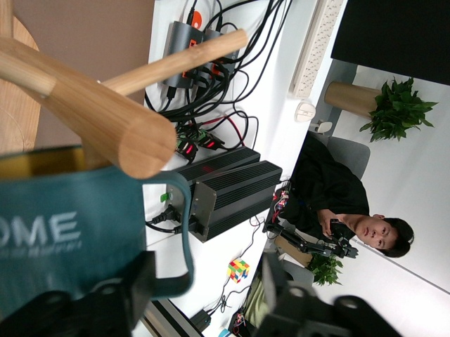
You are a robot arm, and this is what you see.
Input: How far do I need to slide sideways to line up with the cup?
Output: Left by 5.4 cm.
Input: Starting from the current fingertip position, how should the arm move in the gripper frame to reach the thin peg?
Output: Left by 1.6 cm, then up by 12.0 cm, then back by 1.4 cm.
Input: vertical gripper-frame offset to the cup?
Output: Up by 4.4 cm.
